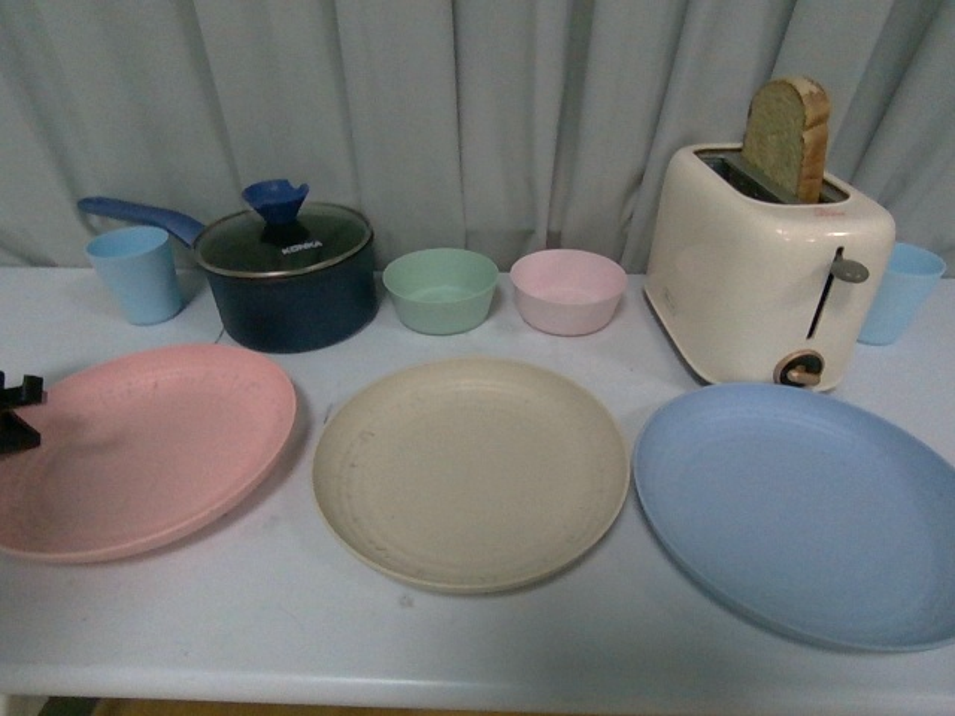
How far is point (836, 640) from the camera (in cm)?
31.2
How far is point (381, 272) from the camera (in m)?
0.62
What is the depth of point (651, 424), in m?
0.45
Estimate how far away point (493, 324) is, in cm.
60.6
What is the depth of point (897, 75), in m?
0.54
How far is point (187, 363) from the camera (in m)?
0.54
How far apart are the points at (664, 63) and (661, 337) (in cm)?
25.8
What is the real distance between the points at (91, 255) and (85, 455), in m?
0.22
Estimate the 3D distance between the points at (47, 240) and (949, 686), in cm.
90.6
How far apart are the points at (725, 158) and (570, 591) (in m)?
0.43
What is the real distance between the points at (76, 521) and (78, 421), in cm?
10.9
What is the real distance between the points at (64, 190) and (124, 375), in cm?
27.4
